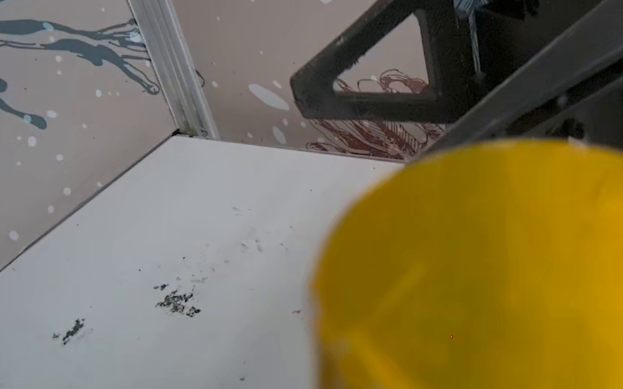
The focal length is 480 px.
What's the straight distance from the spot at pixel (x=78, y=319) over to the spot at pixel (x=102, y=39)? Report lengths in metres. Approximately 0.374 metres.
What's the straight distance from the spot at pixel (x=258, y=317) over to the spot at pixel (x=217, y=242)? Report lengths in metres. Approximately 0.133 metres.
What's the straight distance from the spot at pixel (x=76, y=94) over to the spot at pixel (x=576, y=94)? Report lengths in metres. Approximately 0.740 metres.
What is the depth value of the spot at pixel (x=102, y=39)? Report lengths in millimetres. Roughly 766 millimetres.
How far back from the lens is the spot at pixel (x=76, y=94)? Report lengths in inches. Roughly 29.3 inches from the viewpoint.
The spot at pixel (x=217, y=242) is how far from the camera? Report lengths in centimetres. Roughly 61.2 centimetres.
